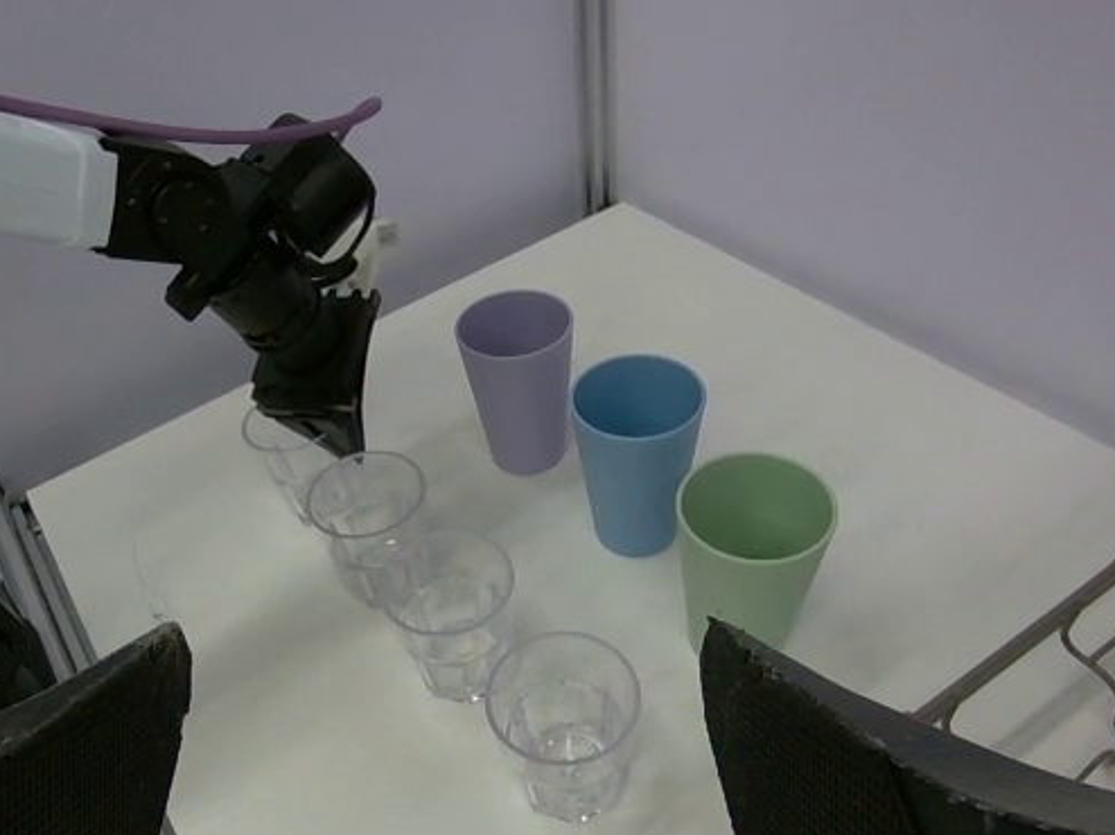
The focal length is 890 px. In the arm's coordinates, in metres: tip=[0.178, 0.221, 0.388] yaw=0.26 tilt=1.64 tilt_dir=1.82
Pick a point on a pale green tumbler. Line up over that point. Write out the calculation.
Pale green tumbler: at (754, 513)
Where the gripper would land: below the picture
Offset right in the picture ≈ 0.152 m
Offset up in the picture ≈ 0.296 m
Picture right, in the arm's axes = (cos(yaw), sin(yaw)) = (cos(0.26), sin(0.26)) = (0.966, 0.257)
Picture up, in the arm's axes = (-sin(yaw), cos(yaw)) = (-0.257, 0.966)
Move = offset right × picture right + offset up × picture up = 0.152 × (0.966, 0.257) + 0.296 × (-0.257, 0.966) = (0.071, 0.325) m
Target = tip + move = (0.178, 0.221) + (0.071, 0.325) = (0.249, 0.546) m
Distance to move = √(0.071² + 0.325²) = 0.333 m
Lined up before the move (within 0.02 m)? 0.333 ≥ 0.02, so no
